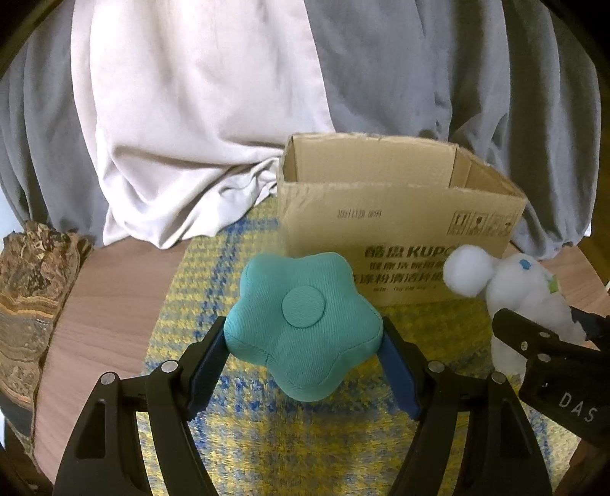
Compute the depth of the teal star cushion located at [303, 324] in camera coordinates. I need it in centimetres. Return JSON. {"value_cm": 10.2}
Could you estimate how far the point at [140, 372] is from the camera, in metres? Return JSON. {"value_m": 0.203}
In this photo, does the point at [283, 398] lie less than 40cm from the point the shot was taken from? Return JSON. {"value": true}
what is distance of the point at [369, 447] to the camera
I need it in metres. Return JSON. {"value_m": 0.144}
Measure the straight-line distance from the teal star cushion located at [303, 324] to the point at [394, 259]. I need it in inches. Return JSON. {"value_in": 4.9}
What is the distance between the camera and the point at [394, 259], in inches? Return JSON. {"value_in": 7.6}
